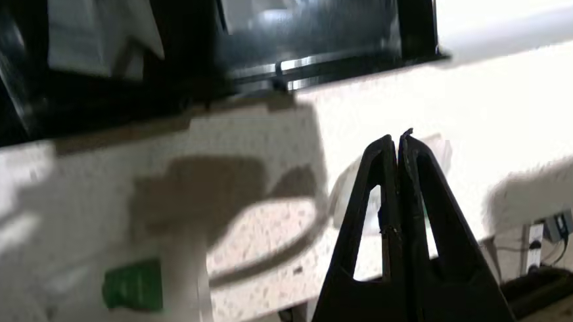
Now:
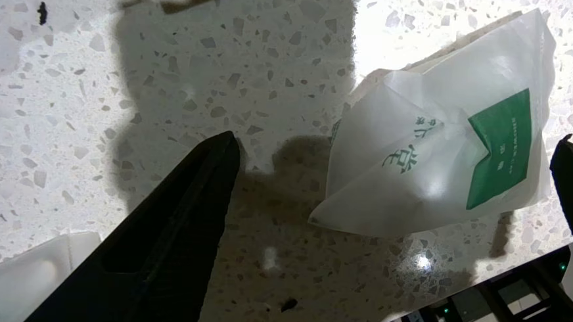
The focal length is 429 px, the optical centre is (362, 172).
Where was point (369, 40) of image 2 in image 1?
[364, 136]
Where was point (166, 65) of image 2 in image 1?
[261, 136]
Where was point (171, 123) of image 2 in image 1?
[257, 165]
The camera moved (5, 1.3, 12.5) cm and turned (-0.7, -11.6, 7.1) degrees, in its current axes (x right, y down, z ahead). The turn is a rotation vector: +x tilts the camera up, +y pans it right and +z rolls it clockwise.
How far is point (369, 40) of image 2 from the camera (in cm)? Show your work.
Match in image 1: (364, 136)
Lens distortion: small
With the camera's turn undone = (364, 136) rotated by (0.7, 11.6, -7.1) degrees = (447, 124)
Parallax in y = 124 - 40 = 84 px
Pixels from centre = 124 - 172 = -48 px
Depth = (focal length · move down - pixels from centre · move ahead) / parallax = (429 · 1.3 - (-48) · 12.5) / 84 = (557.7 - (-600)) / 84 = 1157.7 / 84 = 13.8 cm
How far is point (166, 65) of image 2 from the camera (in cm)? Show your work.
Match in image 1: (261, 136)
Lens distortion: small
With the camera's turn undone = (261, 136) rotated by (0.7, 11.6, -7.1) degrees = (346, 139)
Parallax in x = 346 - 166 = 180 px
Pixels from centre = 346 - 362 = -16 px
Depth = (focal length · move right - pixels from centre · move ahead) / parallax = (429 · 5 - (-16) · 12.5) / 180 = (2145 - (-200)) / 180 = 2345 / 180 = 13.0 cm
